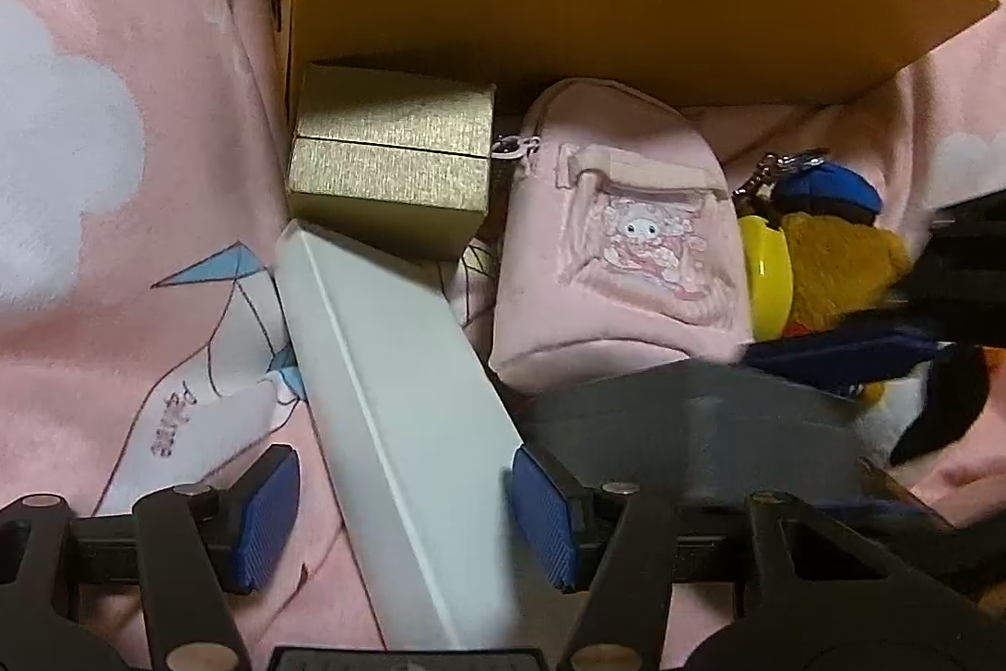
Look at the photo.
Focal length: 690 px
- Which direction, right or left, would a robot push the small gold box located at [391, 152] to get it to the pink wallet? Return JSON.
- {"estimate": "right"}
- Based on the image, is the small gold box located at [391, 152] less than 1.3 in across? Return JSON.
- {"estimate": false}
